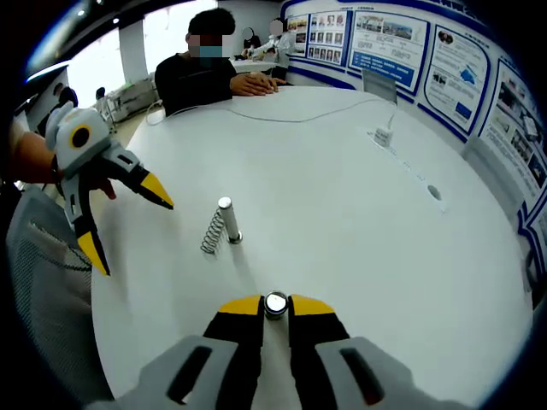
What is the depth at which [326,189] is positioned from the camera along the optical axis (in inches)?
9.56

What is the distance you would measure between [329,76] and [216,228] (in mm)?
3287

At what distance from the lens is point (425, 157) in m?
0.350

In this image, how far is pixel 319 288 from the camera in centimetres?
15.9

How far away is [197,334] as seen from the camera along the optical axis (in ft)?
0.405

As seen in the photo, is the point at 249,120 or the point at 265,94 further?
the point at 265,94

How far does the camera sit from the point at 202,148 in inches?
11.94

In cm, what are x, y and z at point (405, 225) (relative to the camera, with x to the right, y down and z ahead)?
(18.3, 1.9, 20.9)

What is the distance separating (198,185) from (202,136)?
0.162 meters

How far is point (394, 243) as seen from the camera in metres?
0.190

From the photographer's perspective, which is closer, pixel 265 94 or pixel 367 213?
pixel 367 213

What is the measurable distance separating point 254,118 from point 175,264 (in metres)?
0.365

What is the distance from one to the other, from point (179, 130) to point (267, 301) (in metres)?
0.432

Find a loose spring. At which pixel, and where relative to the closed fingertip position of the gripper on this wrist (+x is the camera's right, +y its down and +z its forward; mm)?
[211,232], offset (-76, -38, 65)

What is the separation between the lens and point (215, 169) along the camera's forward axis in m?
0.262

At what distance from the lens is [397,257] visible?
0.584ft

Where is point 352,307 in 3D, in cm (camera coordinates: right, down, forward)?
(7.3, 9.3, 14.5)

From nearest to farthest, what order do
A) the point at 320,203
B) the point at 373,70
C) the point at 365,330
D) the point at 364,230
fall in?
the point at 365,330
the point at 364,230
the point at 320,203
the point at 373,70
